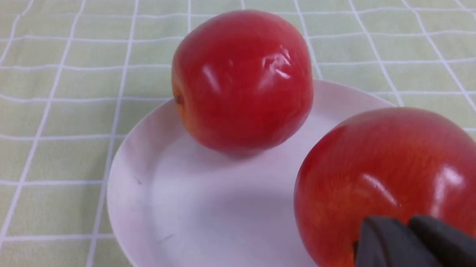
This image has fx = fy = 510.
Query: How far should the jaws open to grab the apple @ 242,72?
Result: 0.073 m.
